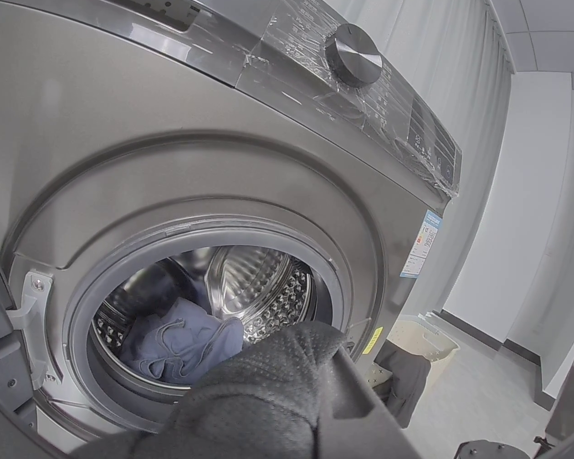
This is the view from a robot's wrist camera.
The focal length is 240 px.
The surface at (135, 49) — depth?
Depth: 0.113m.
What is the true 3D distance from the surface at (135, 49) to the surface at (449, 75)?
That's roughly 1.698m.
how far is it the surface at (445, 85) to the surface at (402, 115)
Roughly 1.409m.
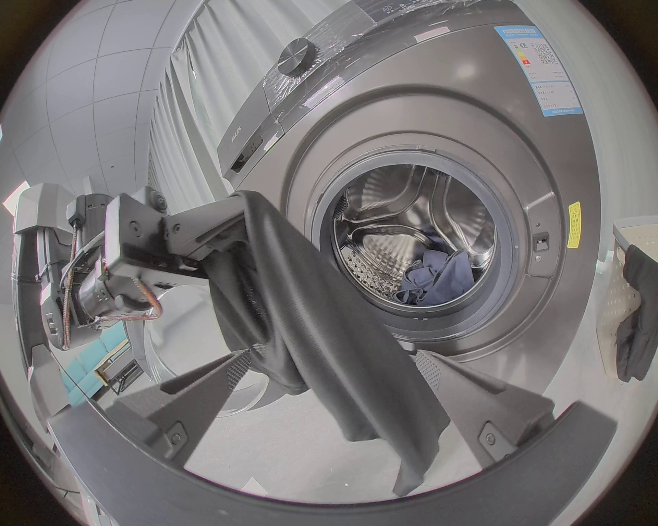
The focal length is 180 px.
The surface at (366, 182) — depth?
Depth: 0.509m.
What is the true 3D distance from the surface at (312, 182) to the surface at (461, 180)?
That's roughly 0.209m.
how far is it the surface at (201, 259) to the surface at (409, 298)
Roughly 0.417m.
